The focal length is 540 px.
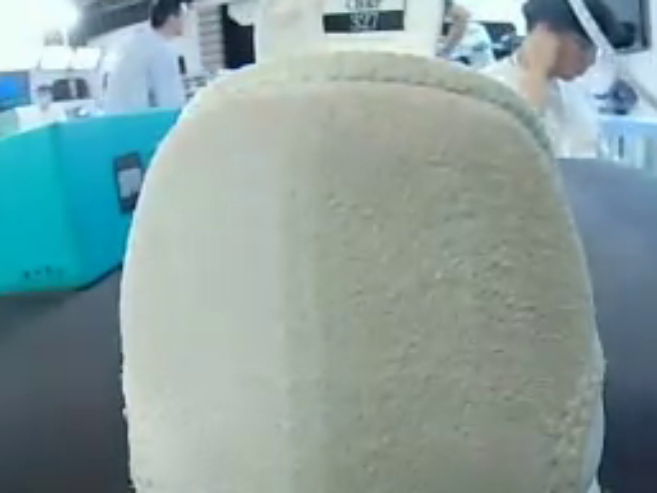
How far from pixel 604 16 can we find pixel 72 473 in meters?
1.336

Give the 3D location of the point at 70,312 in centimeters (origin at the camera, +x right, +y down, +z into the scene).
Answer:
(-19.4, 4.3, 37.0)

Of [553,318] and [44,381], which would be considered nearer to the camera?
[553,318]

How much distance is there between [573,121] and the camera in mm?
1263

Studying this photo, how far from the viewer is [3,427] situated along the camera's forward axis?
0.727ft

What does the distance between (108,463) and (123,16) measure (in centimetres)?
706.1

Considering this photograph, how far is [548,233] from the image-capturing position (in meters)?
0.054

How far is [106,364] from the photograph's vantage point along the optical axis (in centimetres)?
28.0

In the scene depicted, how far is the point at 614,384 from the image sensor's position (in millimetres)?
203

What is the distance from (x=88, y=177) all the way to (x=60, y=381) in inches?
8.77

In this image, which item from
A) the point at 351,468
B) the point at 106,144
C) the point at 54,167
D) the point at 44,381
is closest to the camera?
the point at 351,468

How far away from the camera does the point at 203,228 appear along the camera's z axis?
57mm

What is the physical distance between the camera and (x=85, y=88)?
580.4 centimetres

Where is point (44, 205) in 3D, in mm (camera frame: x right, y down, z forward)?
(-235, -41, 405)

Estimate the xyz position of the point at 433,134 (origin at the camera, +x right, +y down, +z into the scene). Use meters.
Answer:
(0.010, -0.012, 0.054)

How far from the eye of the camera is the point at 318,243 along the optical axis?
0.171 feet

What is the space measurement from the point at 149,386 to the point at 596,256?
38.3 centimetres

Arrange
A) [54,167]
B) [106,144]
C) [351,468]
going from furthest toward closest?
[106,144]
[54,167]
[351,468]

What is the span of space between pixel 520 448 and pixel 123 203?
49.5 cm

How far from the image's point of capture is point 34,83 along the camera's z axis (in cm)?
534.5

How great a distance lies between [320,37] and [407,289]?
177 millimetres

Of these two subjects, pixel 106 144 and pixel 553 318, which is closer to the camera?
pixel 553 318

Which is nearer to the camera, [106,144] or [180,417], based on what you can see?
[180,417]
